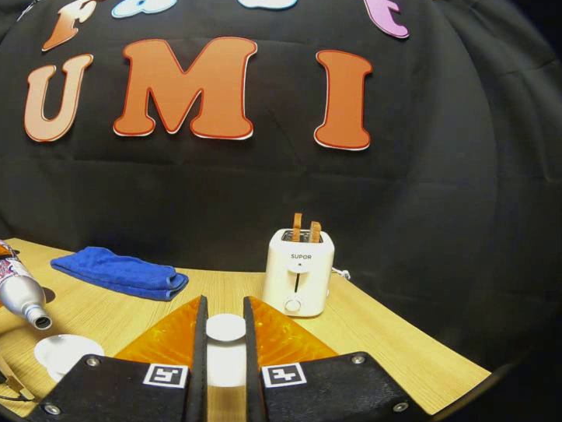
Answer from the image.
The spot at x=171, y=73 and the spot at x=162, y=91: distance? Give it in centimeters. Digits only. Answer: 5.9
How much is the distance from the spot at x=67, y=333 to the spot at x=307, y=61? Give it in centimeters. Digits only. Answer: 80.4
Can you measure the spot at x=114, y=206 to the spot at x=410, y=117? Give it in centimeters. Digits only. Answer: 82.5
quick q: the spot at x=410, y=117 under 30 centimetres from the cam? Answer: No.
More than 70 centimetres between the camera and the spot at x=311, y=75? Answer: No.
Which is the more faraway one, the spot at x=114, y=206 or the spot at x=67, y=333? Answer: spot at x=114, y=206
Estimate depth: the spot at x=162, y=91. Give it in centimeters. Digits only. Answer: 48.8
